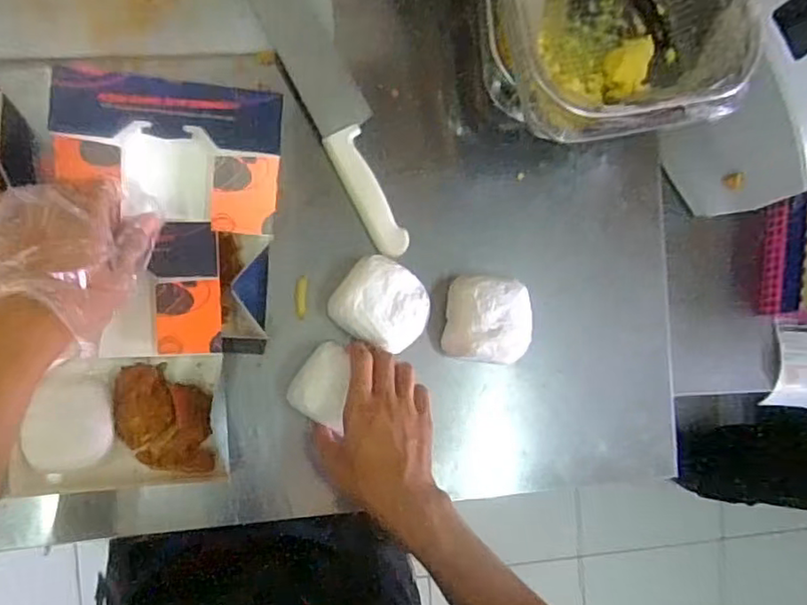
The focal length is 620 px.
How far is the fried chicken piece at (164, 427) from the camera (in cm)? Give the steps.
Edges: (161, 366), (161, 472)
True size ≈ 9.4 cm
Apparent size = 472 - 366 = 106 px
Depth = focal length · true size / apparent size = 620 · 9.4 / 106 = 55.0 cm
